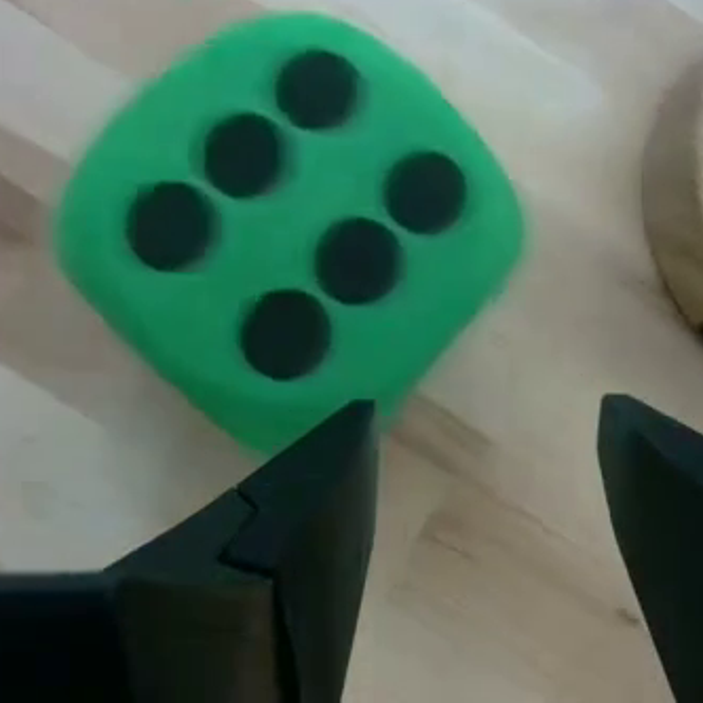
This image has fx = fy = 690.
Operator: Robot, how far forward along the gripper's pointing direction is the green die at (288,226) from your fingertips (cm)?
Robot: 3.0 cm
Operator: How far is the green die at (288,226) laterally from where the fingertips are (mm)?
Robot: left 38 mm
